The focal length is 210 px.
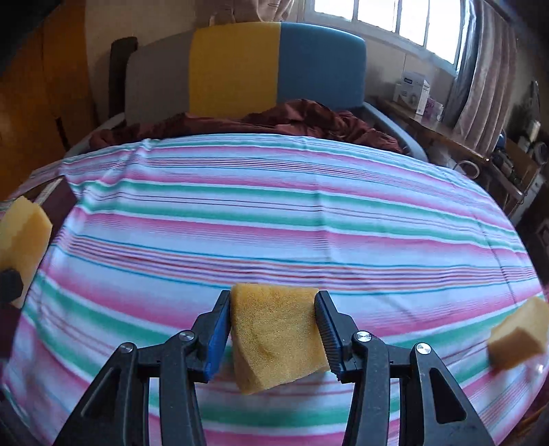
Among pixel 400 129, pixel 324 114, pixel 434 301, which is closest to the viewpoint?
pixel 434 301

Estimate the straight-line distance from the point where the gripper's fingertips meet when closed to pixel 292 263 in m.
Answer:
0.057

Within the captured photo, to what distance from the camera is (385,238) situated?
0.684ft

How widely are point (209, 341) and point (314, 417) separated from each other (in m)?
0.093

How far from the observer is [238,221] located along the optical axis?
0.696ft

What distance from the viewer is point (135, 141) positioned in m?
0.399

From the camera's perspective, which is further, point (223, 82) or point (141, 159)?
point (223, 82)

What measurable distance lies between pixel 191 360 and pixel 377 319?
14.2cm

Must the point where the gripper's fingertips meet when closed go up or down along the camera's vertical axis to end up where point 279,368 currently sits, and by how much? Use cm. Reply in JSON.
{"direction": "down", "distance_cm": 2.6}

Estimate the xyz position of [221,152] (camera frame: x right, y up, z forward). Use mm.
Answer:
(-82, 138, 307)

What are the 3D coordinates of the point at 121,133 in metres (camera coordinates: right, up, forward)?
(-0.446, 0.313, 0.440)

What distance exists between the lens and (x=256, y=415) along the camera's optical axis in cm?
9.8

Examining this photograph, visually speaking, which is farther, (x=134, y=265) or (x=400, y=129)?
(x=400, y=129)

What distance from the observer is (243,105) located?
73.3cm

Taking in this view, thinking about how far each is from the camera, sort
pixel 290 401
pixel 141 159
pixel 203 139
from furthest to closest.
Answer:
pixel 203 139 > pixel 141 159 > pixel 290 401

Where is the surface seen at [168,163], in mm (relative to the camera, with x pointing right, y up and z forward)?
(-161, 117, 282)

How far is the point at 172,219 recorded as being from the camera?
0.676 feet

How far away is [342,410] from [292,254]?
13.6 cm

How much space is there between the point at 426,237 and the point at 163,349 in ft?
0.920

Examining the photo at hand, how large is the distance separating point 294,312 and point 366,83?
1.280 metres

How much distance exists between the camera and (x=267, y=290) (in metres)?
0.111

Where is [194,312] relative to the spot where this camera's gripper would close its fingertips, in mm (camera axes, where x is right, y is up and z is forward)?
(-61, -18, 15)

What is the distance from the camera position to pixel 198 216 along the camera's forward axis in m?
0.211

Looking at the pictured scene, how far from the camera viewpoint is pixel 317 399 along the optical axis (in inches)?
4.22

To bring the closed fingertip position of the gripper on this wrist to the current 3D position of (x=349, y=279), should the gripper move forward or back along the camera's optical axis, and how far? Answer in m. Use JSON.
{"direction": "forward", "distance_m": 0.044}

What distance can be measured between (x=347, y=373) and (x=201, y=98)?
0.964 meters
